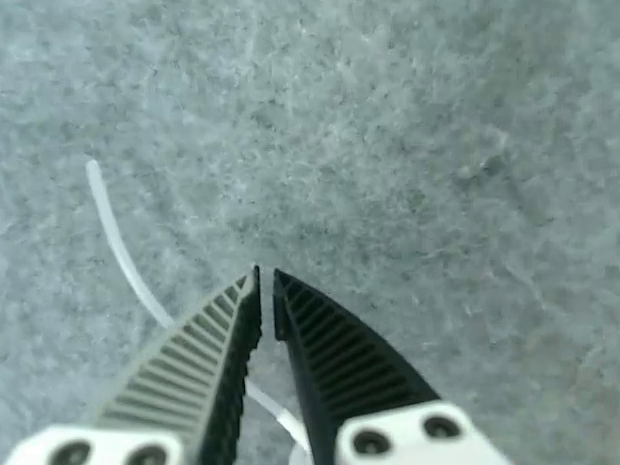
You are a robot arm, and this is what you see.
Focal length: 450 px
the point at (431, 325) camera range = 15 cm
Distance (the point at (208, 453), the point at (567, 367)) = 13 cm
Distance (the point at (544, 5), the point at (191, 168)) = 12 cm
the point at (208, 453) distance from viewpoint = 8 cm
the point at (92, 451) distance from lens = 7 cm
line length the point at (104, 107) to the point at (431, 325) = 12 cm
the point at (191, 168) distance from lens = 14 cm
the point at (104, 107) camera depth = 13 cm
